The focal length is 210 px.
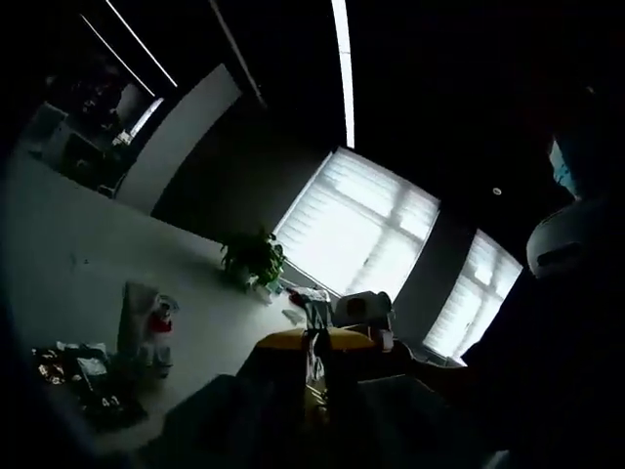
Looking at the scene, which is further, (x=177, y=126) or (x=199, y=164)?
(x=199, y=164)

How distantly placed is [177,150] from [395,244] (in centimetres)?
326.7

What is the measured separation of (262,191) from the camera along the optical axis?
2815 millimetres

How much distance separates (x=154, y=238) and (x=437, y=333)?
2.95 metres

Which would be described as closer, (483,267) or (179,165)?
(483,267)

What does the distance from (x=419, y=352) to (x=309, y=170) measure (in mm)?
2847

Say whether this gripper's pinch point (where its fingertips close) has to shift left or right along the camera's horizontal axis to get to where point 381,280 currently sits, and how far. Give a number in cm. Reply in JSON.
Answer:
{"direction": "right", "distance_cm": 79.8}

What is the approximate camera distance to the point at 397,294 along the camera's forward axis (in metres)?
2.27

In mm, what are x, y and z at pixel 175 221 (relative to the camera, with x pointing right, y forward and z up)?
(-2224, 2703, 213)

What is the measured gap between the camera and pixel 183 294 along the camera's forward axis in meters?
0.57

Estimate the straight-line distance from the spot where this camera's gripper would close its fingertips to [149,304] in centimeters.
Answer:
26.3

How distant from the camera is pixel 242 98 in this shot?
2.65m

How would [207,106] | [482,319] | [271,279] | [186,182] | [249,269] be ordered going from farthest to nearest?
[186,182] > [207,106] > [482,319] > [271,279] > [249,269]

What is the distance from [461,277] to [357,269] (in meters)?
1.45

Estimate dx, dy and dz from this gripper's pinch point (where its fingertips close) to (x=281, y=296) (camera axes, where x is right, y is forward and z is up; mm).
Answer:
(-247, 1308, -395)

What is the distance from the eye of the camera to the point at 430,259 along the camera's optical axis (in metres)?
2.30

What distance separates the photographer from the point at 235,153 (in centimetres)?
291.5

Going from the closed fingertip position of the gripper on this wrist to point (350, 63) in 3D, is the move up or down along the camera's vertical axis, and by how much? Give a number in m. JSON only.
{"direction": "up", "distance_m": 1.465}

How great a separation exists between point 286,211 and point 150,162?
2069 millimetres

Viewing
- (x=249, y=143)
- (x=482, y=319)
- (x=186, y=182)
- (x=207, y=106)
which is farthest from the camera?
(x=249, y=143)

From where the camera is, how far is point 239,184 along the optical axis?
2.90m

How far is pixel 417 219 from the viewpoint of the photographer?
8.134 feet

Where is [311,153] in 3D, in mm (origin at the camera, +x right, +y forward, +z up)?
(-76, 2866, 1186)

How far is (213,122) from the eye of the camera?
8.255 feet

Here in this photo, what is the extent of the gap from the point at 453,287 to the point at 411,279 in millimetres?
640

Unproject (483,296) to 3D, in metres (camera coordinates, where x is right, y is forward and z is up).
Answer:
(2.339, 2.069, -0.860)

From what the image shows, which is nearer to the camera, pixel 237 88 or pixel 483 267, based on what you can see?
pixel 483 267
